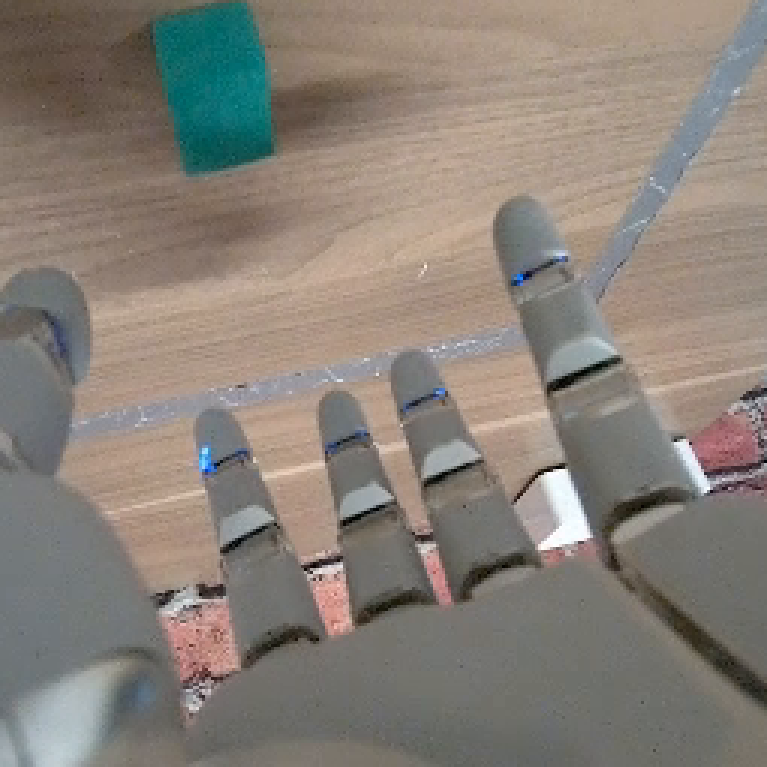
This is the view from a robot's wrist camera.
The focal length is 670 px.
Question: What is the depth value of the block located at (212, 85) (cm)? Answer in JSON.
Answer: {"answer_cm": 16.2}

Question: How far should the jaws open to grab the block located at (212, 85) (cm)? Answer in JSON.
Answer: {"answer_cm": 2.6}

